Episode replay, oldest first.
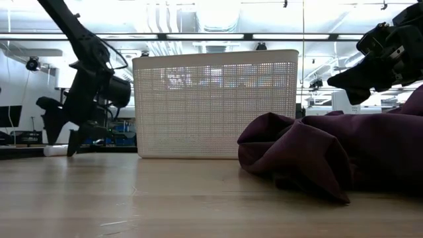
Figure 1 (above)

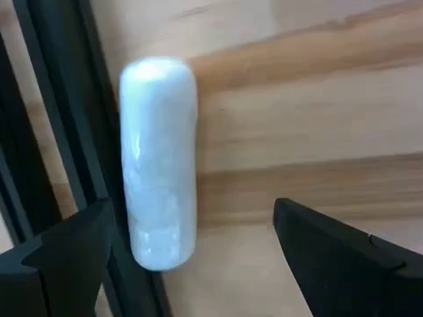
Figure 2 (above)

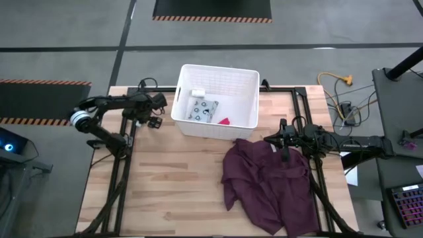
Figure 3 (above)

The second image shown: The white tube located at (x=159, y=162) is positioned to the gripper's left.
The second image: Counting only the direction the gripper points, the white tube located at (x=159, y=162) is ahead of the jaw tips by 0.8 cm.
